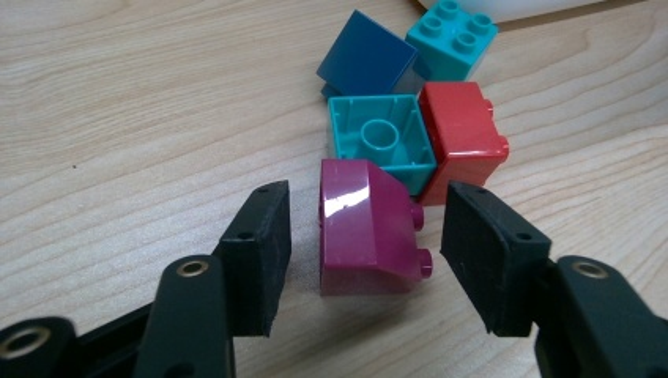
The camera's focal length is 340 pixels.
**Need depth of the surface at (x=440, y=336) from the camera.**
Around 10.6 cm.

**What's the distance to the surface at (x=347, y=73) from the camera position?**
Around 13.4 cm.

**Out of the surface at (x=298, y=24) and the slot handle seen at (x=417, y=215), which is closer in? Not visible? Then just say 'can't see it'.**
can't see it

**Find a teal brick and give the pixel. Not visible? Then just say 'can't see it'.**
(x=383, y=142)

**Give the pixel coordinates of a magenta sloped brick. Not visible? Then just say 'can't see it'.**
(x=366, y=229)

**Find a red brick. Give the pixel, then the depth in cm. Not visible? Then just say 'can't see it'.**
(x=460, y=137), 10.5 cm

